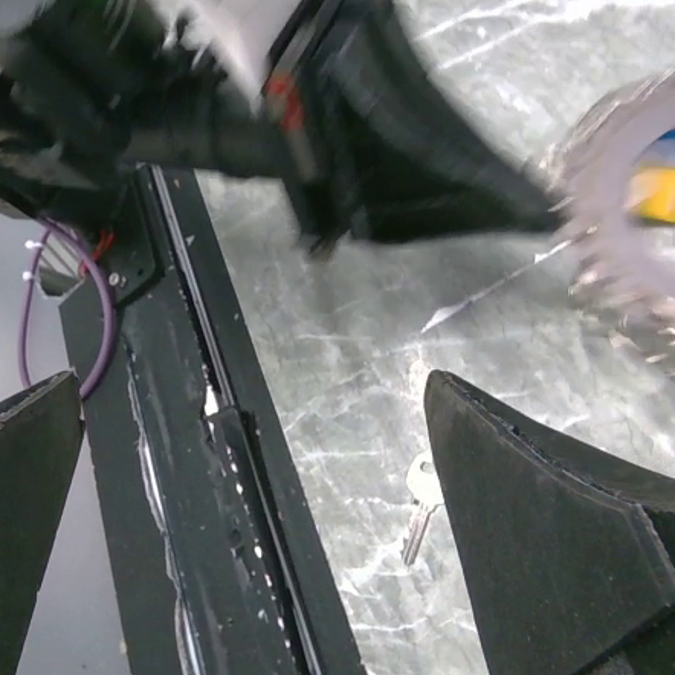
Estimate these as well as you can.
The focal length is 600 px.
(1) Which direction, right or left, gets the silver key at <422, 477> over to the yellow tag at <669, 194>?
Solution: Right
(2) can you tell me if the yellow tag at <669, 194> is down or up from the silver key at <422, 477> in the picture?
Solution: Up
(3) Would going 9 cm forward take the gripper's fingertips beyond the yellow tag at <669, 194>? Yes or no?
Solution: No
